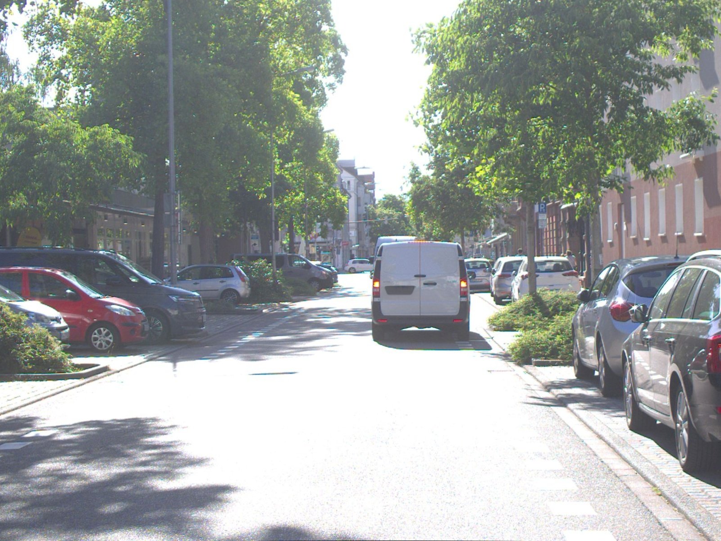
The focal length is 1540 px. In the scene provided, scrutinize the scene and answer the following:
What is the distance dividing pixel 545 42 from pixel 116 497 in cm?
1340

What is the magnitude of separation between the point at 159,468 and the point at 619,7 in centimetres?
1409

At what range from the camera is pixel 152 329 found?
28.2m

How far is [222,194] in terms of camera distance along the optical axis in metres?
53.1

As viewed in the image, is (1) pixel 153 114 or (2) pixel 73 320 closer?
(2) pixel 73 320

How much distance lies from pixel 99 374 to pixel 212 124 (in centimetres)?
2252

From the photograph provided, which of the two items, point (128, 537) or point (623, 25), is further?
point (623, 25)

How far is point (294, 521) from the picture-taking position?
352 inches

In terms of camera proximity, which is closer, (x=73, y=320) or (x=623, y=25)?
(x=623, y=25)

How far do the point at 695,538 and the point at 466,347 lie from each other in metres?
18.2

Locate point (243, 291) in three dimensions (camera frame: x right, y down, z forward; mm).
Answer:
(-4063, 740, 53630)

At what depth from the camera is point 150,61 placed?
47.6 meters

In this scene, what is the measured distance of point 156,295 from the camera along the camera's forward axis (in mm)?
30609

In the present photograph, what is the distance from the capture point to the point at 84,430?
1481 cm

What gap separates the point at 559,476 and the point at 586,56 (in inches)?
421

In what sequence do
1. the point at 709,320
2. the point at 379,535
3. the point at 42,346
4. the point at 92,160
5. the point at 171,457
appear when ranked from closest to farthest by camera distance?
the point at 379,535 < the point at 709,320 < the point at 171,457 < the point at 42,346 < the point at 92,160

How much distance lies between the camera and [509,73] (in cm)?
2086

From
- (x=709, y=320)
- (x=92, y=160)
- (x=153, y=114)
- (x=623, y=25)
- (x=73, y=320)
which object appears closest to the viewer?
(x=709, y=320)

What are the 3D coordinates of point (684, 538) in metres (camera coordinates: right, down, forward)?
(1.79, 1.47, 8.53)

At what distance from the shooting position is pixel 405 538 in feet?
27.4

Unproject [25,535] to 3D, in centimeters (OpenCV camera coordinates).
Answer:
(-192, 151, 888)

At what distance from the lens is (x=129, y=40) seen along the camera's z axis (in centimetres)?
4499

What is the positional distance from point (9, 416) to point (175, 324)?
13678mm
